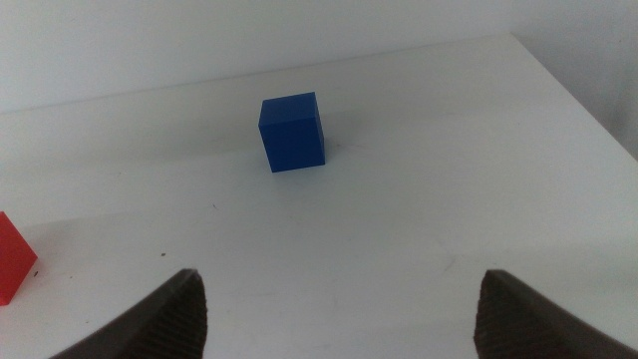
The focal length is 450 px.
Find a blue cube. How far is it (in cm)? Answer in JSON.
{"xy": [294, 132], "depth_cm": 39.9}
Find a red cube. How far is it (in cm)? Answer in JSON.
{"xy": [12, 260], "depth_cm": 34.9}
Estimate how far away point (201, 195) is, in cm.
41.4
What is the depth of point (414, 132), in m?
0.440
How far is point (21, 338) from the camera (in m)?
0.310
